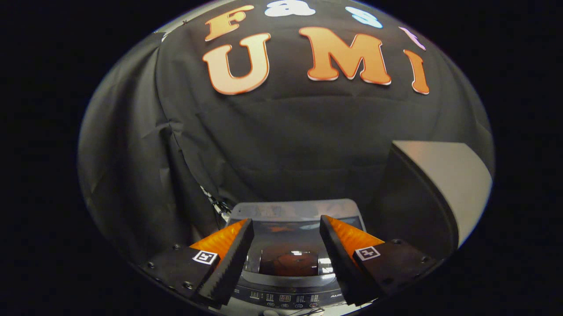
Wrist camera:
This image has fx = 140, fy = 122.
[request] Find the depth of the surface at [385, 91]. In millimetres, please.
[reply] ~419 mm
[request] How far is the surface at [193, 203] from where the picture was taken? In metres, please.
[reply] ~0.726 m
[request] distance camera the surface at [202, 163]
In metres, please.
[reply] ~0.720 m
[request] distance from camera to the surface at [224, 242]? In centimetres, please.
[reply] ~9.2 cm
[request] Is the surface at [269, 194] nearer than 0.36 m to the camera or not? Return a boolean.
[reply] false
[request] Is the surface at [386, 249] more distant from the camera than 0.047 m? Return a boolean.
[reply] true
